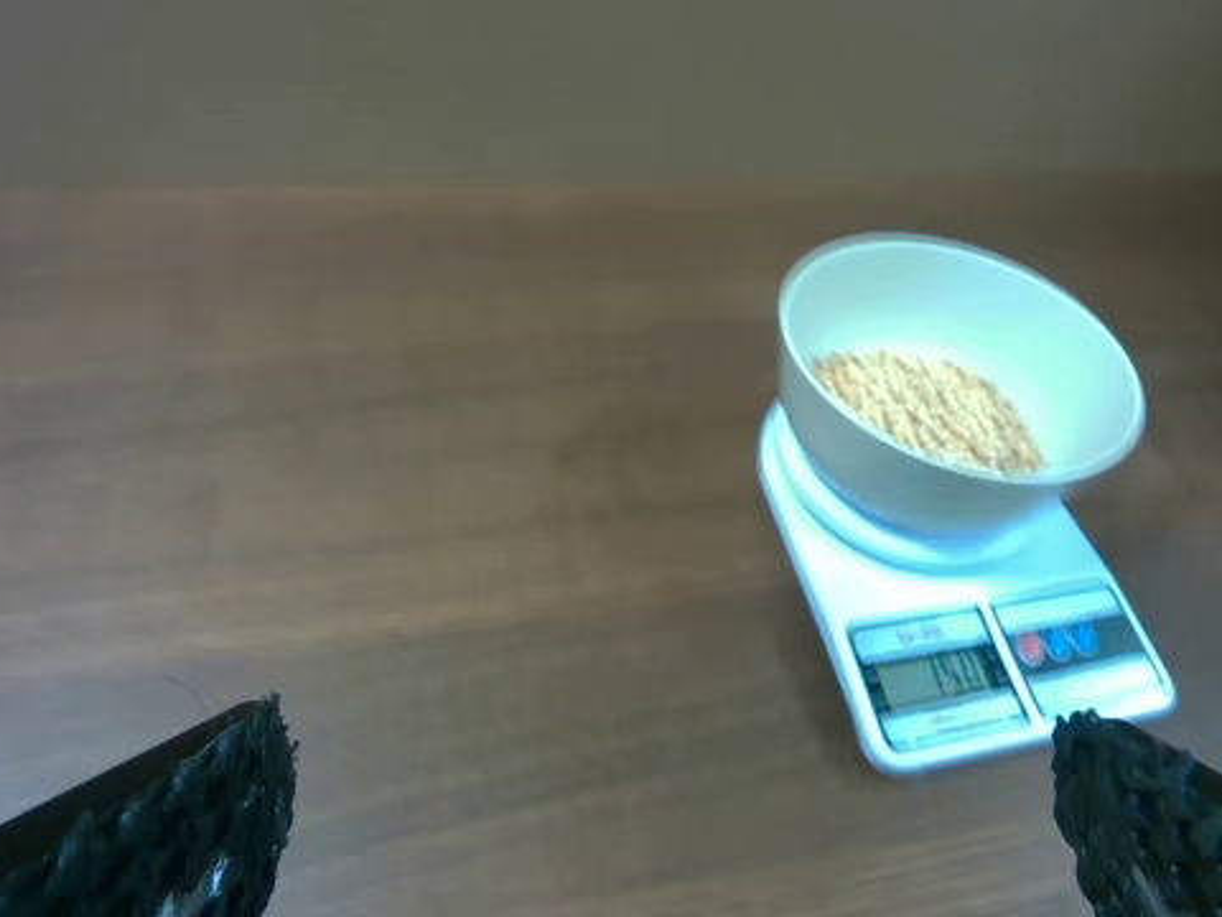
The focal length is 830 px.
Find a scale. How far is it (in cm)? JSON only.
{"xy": [983, 635], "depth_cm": 37.0}
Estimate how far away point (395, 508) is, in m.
0.40
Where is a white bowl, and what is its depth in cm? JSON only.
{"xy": [915, 294], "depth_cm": 44.0}
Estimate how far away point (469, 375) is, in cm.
46.7
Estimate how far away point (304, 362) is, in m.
0.46
